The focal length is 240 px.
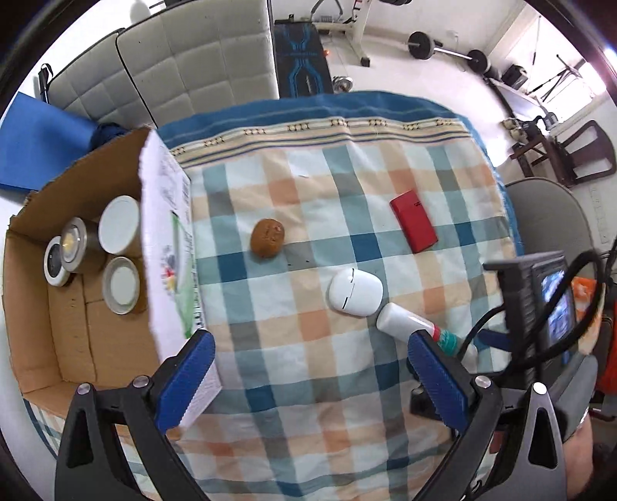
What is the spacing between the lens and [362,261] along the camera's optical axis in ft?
0.876

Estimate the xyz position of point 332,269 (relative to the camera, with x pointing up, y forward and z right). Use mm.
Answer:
(-6, 264, 22)

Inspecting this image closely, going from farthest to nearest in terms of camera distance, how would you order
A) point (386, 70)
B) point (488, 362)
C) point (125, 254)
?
point (386, 70) → point (488, 362) → point (125, 254)

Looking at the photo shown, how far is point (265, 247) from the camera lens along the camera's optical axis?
0.797 feet

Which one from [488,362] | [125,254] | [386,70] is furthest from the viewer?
[386,70]

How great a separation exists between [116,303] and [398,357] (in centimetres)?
34.9

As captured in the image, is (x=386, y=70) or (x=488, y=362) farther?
(x=386, y=70)

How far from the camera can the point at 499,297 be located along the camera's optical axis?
0.874 ft

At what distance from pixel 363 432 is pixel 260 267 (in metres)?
0.244

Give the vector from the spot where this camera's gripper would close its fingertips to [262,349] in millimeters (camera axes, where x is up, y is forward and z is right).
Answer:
(-61, 115, -57)

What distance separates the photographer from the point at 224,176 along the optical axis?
0.858 ft

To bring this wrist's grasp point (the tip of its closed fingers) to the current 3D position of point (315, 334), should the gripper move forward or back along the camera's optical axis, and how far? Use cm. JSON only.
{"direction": "forward", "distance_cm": 12.3}

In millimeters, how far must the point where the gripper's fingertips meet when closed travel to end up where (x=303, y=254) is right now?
140

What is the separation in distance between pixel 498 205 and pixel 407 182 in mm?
158

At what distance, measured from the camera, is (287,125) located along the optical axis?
27.1cm

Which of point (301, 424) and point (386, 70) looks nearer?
point (301, 424)

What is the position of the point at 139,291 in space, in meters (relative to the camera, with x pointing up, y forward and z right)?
(-0.033, 0.218, -0.203)

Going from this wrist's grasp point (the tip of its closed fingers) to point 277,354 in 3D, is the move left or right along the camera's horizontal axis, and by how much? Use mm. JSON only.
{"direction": "left", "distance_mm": 40}

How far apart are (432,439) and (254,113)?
53.7cm

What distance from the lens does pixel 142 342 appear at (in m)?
0.230

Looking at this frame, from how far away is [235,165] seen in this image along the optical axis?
0.864ft

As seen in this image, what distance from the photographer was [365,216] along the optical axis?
0.272 metres

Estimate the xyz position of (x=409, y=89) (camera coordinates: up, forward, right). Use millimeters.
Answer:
(1277, 1265, 705)

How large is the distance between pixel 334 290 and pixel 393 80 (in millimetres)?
1790

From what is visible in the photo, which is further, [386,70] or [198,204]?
[386,70]

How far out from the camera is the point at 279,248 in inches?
9.91

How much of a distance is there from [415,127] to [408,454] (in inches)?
18.95
